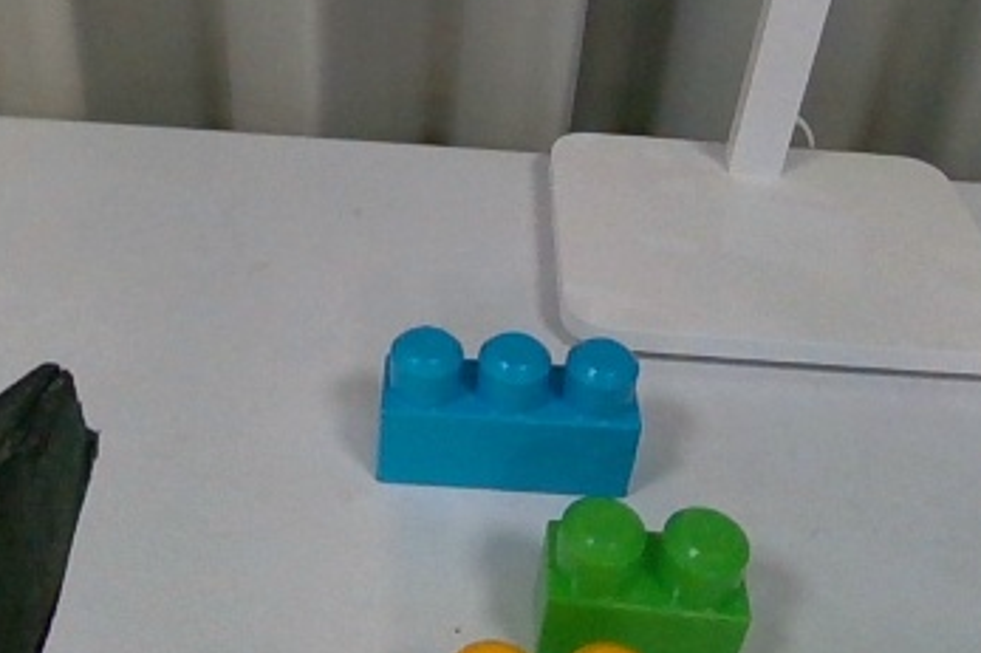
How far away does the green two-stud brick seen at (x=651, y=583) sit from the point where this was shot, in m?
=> Around 0.348 m.
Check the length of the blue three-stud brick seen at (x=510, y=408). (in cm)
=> About 9.3 cm.
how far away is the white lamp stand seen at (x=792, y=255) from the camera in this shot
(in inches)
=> About 21.9 in.
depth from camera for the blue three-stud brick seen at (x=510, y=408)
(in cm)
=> About 40.6 cm from the camera.
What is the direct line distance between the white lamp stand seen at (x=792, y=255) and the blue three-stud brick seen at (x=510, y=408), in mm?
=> My estimate is 218 mm.
